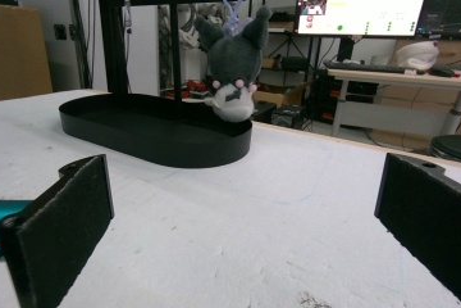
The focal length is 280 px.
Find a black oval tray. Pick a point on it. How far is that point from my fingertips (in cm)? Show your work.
Where the fingertips would meet: pixel (235, 169), depth ≈ 11.2 cm
Black oval tray: pixel (135, 121), depth ≈ 44.6 cm
Ahead = object depth − fingertip depth = 44.6 − 11.2 = 33.4 cm
Right of the fingertips ≈ -13.5 cm
Down from the fingertips ≈ -5.8 cm
Distance = √(ahead² + right² + down²) = √(33.4² + (-13.5)² + (-5.8)²) = 36.5 cm
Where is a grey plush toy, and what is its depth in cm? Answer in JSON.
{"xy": [233, 63], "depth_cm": 32.8}
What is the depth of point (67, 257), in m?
0.06
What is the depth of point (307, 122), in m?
2.46
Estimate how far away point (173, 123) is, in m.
0.44
